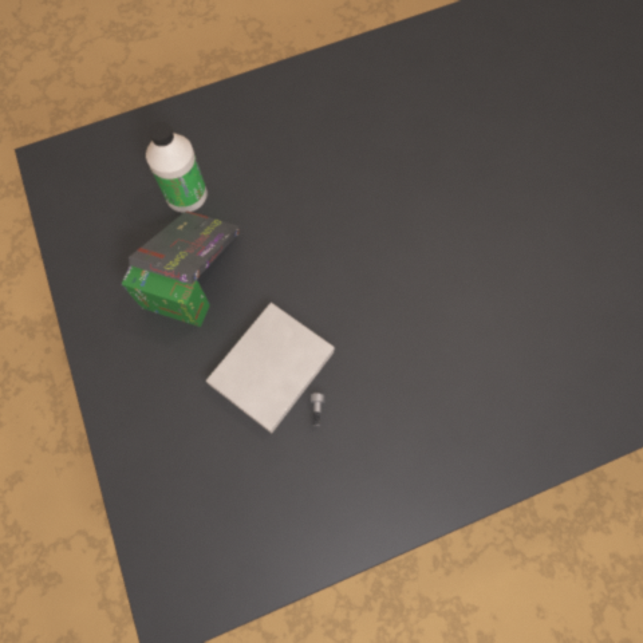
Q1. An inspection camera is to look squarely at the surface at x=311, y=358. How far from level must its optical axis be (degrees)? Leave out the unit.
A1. 90

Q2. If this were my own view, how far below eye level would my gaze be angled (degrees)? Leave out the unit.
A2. 70

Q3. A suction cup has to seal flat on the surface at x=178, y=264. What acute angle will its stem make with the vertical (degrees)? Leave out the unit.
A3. 34

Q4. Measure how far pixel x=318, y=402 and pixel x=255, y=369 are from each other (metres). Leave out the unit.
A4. 0.095

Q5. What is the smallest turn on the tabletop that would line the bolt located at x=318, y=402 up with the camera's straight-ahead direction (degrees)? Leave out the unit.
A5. 2

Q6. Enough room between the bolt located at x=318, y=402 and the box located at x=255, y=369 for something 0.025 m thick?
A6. no

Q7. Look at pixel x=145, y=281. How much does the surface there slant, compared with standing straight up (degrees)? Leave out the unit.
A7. 89

